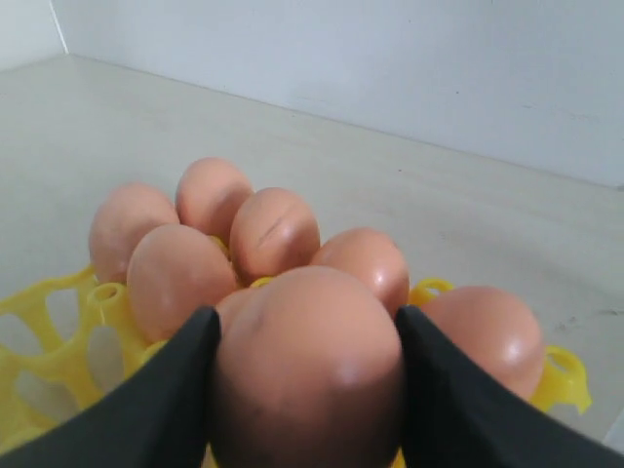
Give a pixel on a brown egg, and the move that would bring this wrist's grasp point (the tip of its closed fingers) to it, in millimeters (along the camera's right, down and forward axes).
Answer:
[307,370], offset (0, -4, -35)

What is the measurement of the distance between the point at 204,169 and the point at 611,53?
0.26 metres

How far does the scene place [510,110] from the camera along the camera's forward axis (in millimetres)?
361

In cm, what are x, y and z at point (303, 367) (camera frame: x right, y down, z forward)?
(-0.1, 2.7, 8.6)

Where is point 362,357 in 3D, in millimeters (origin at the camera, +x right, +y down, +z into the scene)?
(10, 27, 89)

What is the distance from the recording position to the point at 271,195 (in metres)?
0.22

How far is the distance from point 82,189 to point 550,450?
1.334 ft

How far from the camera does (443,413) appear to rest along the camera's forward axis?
84 mm

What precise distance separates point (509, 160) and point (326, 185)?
0.479 feet

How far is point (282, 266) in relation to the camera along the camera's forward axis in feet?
0.69

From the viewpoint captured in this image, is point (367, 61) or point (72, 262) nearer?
point (72, 262)

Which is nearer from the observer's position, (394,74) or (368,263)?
(368,263)

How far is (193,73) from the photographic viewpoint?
600mm

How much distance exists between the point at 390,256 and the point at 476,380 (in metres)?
0.10

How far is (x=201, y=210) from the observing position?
0.24 metres

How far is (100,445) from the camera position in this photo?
0.211 feet

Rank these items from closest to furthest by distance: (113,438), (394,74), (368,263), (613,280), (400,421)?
(113,438), (400,421), (368,263), (613,280), (394,74)

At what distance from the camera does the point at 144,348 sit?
0.19 meters
